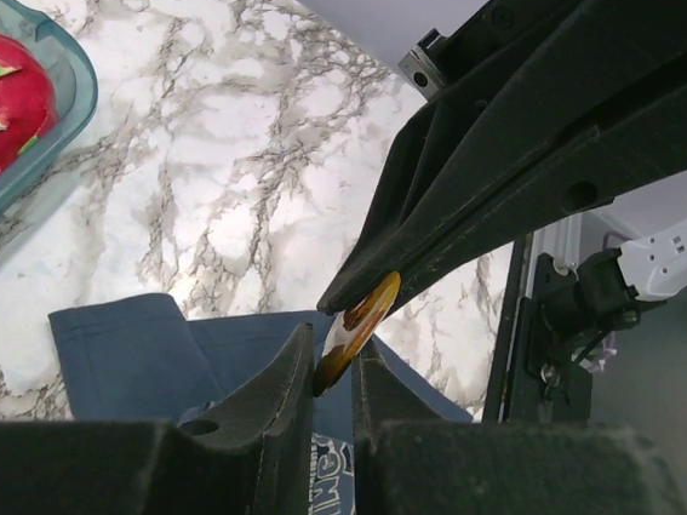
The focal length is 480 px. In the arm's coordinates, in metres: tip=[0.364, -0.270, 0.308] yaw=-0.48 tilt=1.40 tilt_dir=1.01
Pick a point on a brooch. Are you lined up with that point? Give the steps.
Brooch: at (354, 331)
Spot straight below the gripper: (334, 338)
Gap right in the image ≈ -0.002 m
Gap up in the image ≈ -0.005 m
Image right, in the arm's axes = (cos(yaw), sin(yaw)) = (cos(-0.48), sin(-0.48)) = (0.887, -0.462)
Image up, in the arm's axes = (-sin(yaw), cos(yaw)) = (0.462, 0.887)
Move = gap right × image right + gap up × image up = -0.002 × (0.887, -0.462) + (-0.005) × (0.462, 0.887) = (-0.004, -0.004) m
New position = tip + move = (0.364, -0.270) + (-0.004, -0.004) = (0.360, -0.274) m
Length of the move = √((-0.004)² + (-0.004)²) = 0.006 m
Lined up (within 0.02 m)? 0.006 < 0.02, so yes
